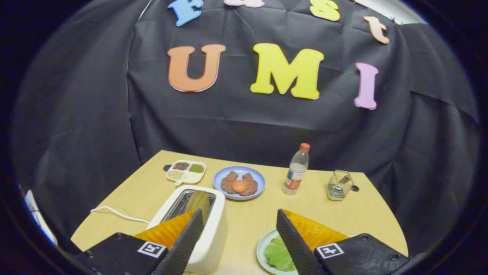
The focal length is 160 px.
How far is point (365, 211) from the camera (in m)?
0.433
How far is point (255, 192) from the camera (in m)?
0.550
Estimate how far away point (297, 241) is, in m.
0.085
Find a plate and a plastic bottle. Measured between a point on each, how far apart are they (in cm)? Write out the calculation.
Plate: at (242, 170), depth ≈ 66.5 cm
Plastic bottle: at (299, 163), depth ≈ 50.3 cm
Difference across the image ≈ 19.9 cm
Depth difference = 66.5 - 50.3 = 16.2 cm
Distance = sqrt(difference across the image^2 + depth difference^2) = sqrt(19.9^2 + 16.2^2) = 25.7 cm
